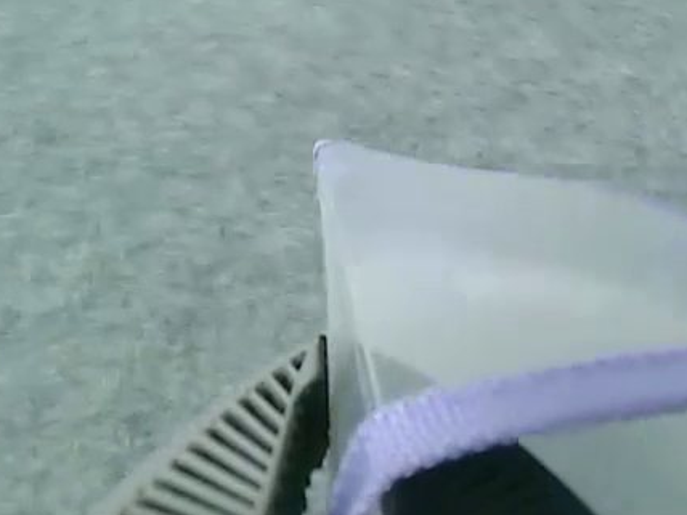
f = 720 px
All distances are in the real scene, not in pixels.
How far is it from point (x=53, y=185) over to point (x=276, y=499)?
0.279 meters
How far is it from point (x=203, y=117) over to point (x=145, y=344)?
0.117 meters
How far is it from point (x=223, y=223) over to point (x=408, y=494)?
0.236 meters
Which lies at the greater depth: point (x=223, y=223) or point (x=408, y=494)?
Point (x=223, y=223)
closest to cam between point (x=145, y=344) and point (x=203, y=117)?
Point (x=145, y=344)
From the camera, how far is point (x=53, y=185)?
0.335 meters
If I'm looking through this camera, how far away is point (x=276, y=499)?
0.092 meters
At what distance from the camera does point (x=36, y=427) appear?
0.277 meters
